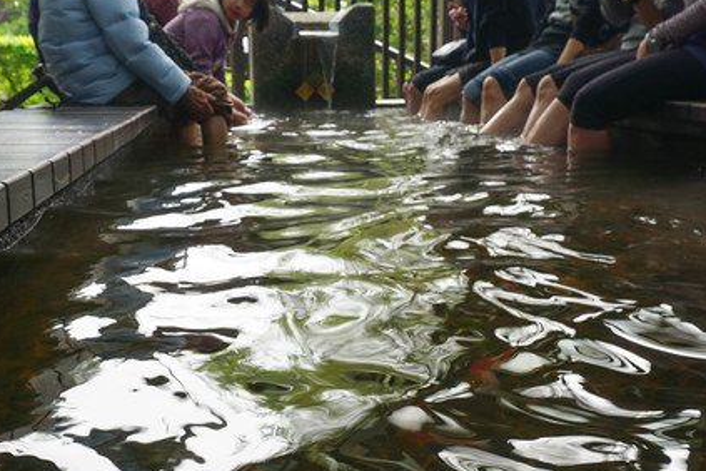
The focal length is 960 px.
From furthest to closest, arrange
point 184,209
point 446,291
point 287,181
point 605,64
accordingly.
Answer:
point 605,64, point 287,181, point 184,209, point 446,291

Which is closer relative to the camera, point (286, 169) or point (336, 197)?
point (336, 197)

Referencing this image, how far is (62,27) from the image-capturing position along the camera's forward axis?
225 inches

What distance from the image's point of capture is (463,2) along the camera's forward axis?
10662mm

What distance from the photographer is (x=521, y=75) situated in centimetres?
665

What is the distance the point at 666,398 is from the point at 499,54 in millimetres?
6338

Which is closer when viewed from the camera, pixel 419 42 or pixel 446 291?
pixel 446 291

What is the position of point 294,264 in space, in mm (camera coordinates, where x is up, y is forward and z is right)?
(-76, 2439, -149)

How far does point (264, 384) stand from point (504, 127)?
4.80m

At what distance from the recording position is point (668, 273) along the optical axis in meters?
2.30

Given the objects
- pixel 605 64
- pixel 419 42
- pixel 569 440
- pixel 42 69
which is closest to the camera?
pixel 569 440

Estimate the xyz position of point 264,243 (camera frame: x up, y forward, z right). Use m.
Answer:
(-0.02, 2.74, -0.25)

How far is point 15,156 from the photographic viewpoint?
10.5 ft

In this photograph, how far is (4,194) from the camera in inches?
99.1

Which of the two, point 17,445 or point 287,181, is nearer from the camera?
point 17,445

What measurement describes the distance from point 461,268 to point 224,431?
1136 mm

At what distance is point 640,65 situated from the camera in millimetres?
4441

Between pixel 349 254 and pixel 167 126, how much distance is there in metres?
3.97

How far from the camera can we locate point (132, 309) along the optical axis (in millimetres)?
2038

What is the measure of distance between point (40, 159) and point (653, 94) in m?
2.76

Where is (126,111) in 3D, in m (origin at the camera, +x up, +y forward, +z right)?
(0.69, 5.39, -1.26)

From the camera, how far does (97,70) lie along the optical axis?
581 cm

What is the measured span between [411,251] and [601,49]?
4301 mm
